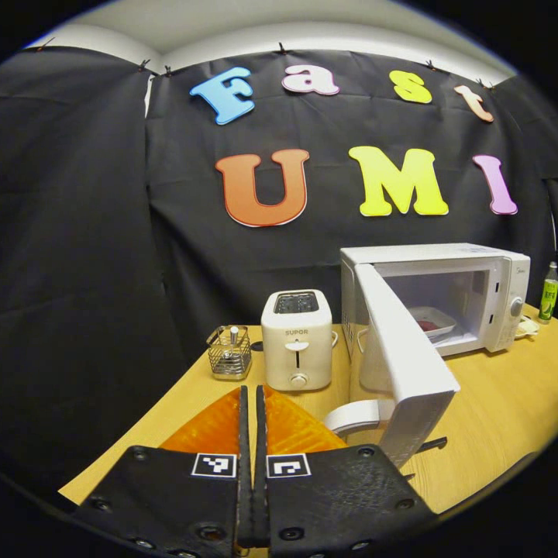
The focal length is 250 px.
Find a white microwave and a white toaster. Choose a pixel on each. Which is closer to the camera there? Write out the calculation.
White microwave: pixel (443, 316), depth ≈ 50.7 cm
White toaster: pixel (295, 320), depth ≈ 39.6 cm
Compare the depths: 39.6 < 50.7
Closer: white toaster
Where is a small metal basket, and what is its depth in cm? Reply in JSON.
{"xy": [229, 355], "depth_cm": 47.0}
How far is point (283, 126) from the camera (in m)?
0.733
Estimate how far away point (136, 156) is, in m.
0.699
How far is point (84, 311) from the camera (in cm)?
58.7
